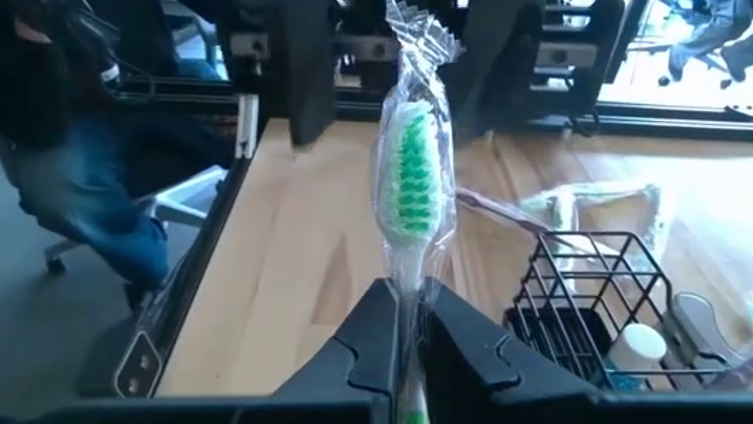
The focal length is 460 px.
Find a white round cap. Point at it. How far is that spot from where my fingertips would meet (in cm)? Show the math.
Where the fingertips would meet: pixel (412, 293), depth ≈ 10.9 cm
White round cap: pixel (637, 350), depth ≈ 24.3 cm
Forward = object depth - fingertip depth = 24.3 - 10.9 = 13.4 cm
Right of the fingertips ≈ 13.3 cm
Down from the fingertips ≈ 5.4 cm
Straight-line distance = √(forward² + right² + down²) = √(13.4² + 13.3² + 5.4²) = 19.6 cm
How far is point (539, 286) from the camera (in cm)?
41.6
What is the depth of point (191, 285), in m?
0.399
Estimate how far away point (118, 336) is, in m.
0.293
